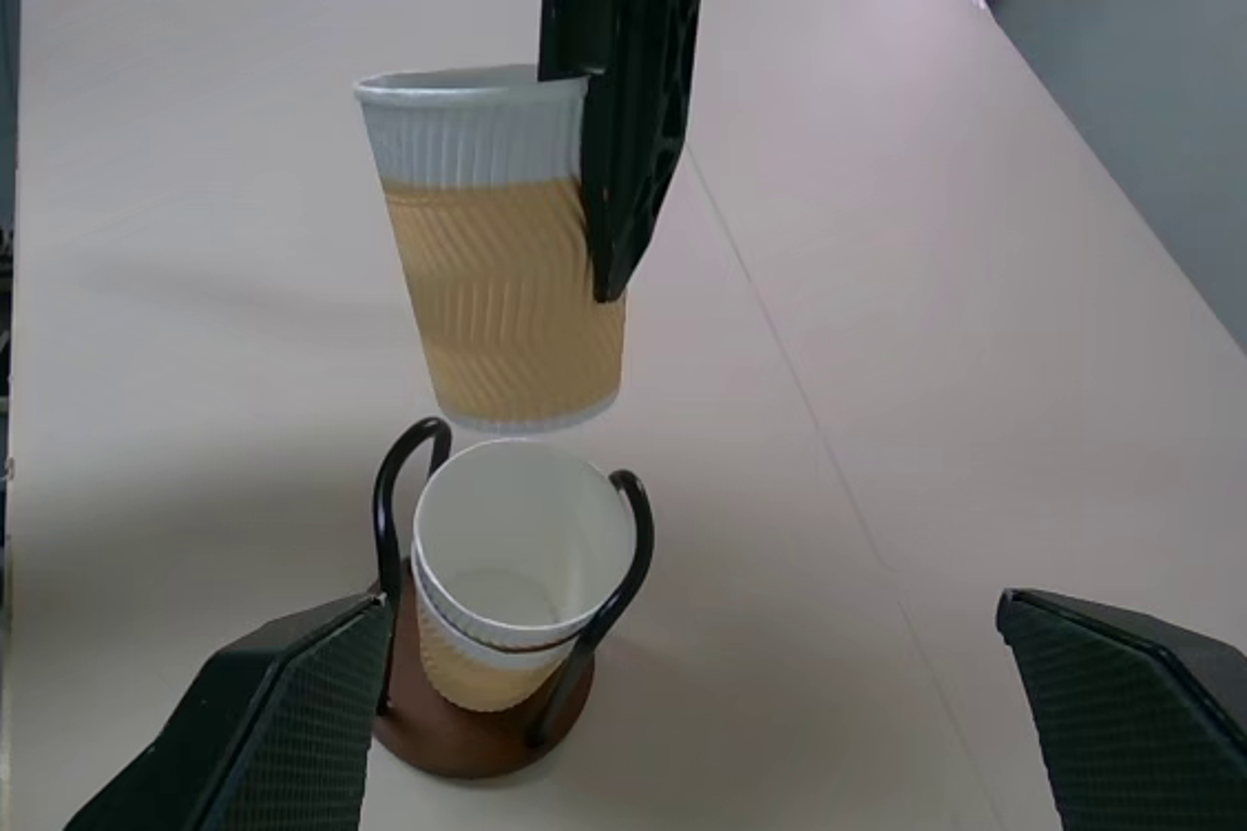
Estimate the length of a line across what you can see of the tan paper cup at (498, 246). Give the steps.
Physical size ~ 4.7 cm
Edges: (402, 263), (581, 232)
Size in the image = sqrt((581 - 402)**2 + (263 - 232)**2) = 182 px
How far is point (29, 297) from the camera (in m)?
0.399
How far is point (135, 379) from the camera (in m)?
0.393
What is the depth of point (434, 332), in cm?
23.7
